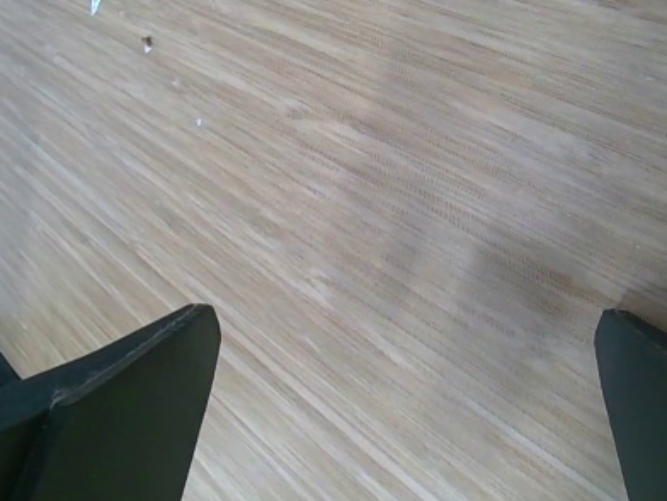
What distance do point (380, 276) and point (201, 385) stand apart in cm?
6.8

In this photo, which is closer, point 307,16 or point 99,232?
point 307,16

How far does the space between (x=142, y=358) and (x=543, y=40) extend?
0.111 metres

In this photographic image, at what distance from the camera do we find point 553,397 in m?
0.158

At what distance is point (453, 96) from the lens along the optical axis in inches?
6.73

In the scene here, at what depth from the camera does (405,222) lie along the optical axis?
0.187 metres

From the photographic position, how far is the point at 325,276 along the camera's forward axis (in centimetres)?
21.2

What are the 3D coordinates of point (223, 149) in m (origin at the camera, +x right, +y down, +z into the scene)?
(-0.038, -0.036, 0.243)

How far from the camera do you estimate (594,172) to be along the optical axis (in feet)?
0.476

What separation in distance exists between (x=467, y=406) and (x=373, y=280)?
4.6cm

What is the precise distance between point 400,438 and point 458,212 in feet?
0.232

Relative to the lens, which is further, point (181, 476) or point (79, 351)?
point (79, 351)

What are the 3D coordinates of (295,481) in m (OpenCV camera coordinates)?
(-0.013, 0.080, 0.234)

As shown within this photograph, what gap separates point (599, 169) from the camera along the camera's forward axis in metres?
0.144

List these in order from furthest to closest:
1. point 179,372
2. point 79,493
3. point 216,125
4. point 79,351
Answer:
point 79,351
point 216,125
point 179,372
point 79,493

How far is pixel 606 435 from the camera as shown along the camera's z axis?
0.490ft

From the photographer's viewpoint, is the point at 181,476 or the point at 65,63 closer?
the point at 181,476

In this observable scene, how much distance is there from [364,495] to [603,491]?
3.23 inches

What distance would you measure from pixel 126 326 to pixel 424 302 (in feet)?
0.559

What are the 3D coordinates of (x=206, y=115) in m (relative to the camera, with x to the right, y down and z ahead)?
(-0.045, -0.049, 0.249)

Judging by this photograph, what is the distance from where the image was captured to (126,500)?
11.1 cm

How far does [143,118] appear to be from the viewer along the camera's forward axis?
280 millimetres

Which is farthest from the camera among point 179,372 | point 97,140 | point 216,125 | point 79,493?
point 97,140
